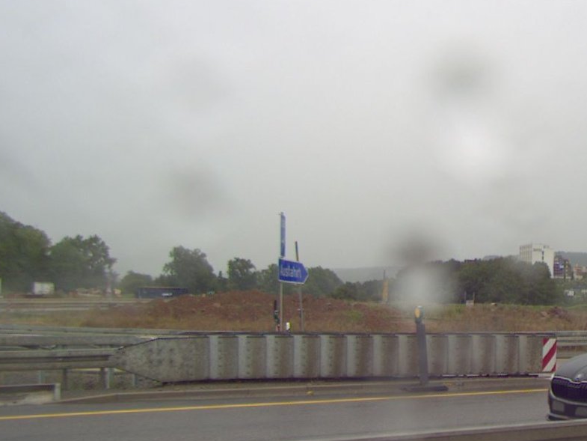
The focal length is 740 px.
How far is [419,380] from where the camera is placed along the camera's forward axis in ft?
42.4

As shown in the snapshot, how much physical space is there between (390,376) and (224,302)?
65.9m

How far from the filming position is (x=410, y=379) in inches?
507

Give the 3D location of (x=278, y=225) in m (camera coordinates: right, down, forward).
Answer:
(-0.29, 0.13, 16.92)

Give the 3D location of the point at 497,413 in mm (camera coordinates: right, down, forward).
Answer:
(4169, 3817, 14573)

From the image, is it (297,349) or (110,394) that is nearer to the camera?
(110,394)

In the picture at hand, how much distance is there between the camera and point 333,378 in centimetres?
1297

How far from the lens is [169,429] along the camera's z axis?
879 centimetres

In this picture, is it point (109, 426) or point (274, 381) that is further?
point (274, 381)

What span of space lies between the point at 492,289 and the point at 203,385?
629 centimetres

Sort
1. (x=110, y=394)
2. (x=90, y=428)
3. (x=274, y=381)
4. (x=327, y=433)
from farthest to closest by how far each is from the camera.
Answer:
(x=327, y=433) > (x=274, y=381) > (x=110, y=394) > (x=90, y=428)

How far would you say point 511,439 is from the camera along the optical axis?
14387 mm

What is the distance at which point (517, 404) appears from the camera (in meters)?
14.6

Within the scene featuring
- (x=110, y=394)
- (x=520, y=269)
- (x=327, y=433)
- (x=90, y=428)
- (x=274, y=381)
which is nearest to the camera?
(x=90, y=428)

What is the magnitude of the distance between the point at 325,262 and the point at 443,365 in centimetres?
409

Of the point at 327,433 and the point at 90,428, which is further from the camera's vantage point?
the point at 327,433

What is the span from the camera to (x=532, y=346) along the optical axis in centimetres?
1473

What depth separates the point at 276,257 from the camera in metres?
16.6

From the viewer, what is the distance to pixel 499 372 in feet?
47.4

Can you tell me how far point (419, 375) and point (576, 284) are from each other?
4091 millimetres

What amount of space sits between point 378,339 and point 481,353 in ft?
7.02

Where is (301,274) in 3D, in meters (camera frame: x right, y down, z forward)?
(0.21, 1.23, 17.94)

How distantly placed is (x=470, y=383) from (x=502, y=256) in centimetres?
266
